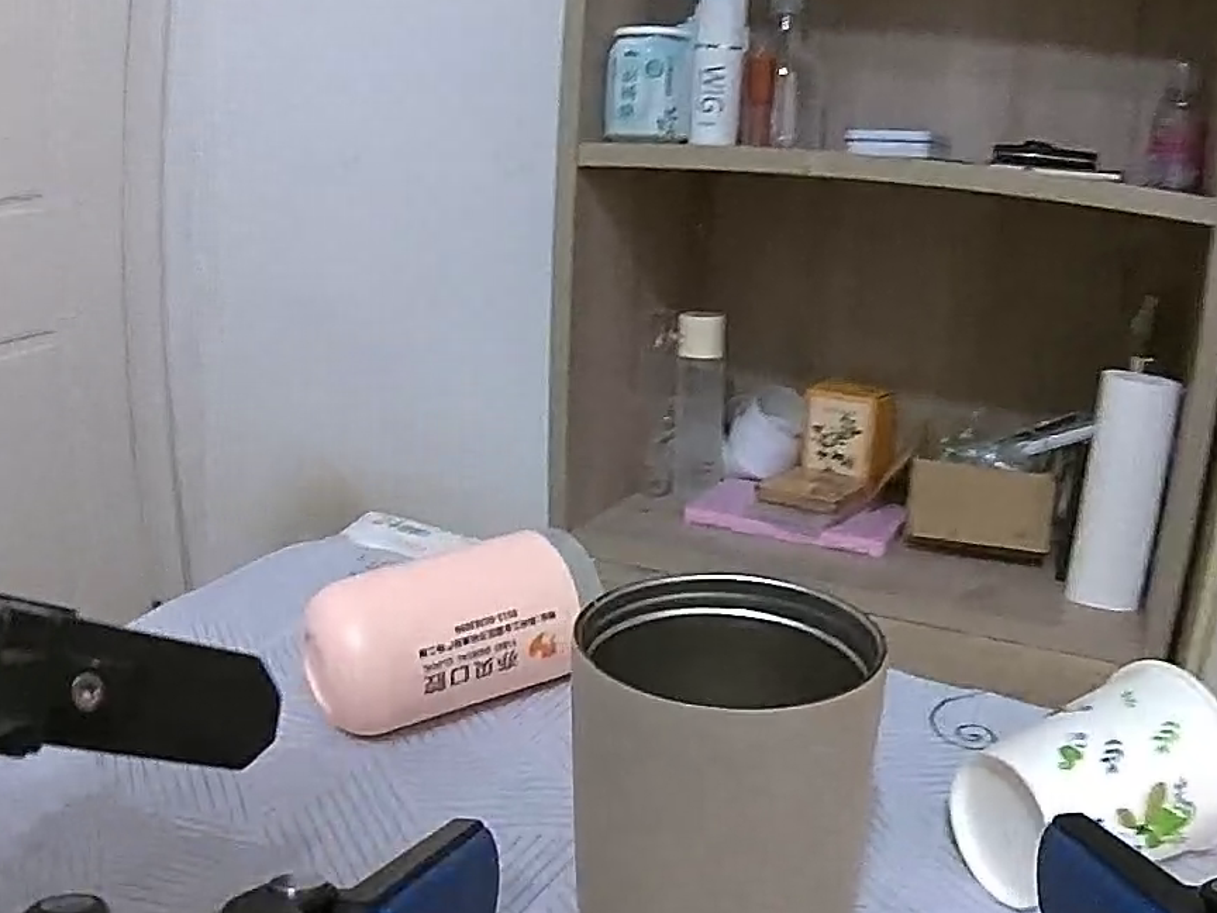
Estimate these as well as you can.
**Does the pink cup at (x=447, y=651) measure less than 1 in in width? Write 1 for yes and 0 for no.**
0

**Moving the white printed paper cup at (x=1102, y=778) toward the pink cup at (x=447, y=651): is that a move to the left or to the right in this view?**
left

